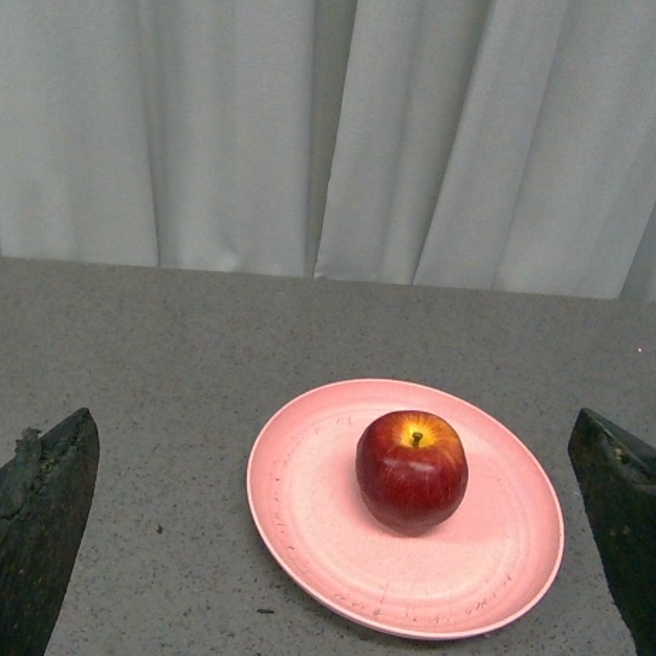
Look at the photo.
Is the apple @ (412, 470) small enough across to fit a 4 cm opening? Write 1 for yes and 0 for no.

0

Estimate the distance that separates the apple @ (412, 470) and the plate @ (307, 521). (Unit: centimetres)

8.9 cm

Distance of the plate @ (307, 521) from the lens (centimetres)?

40.5 cm

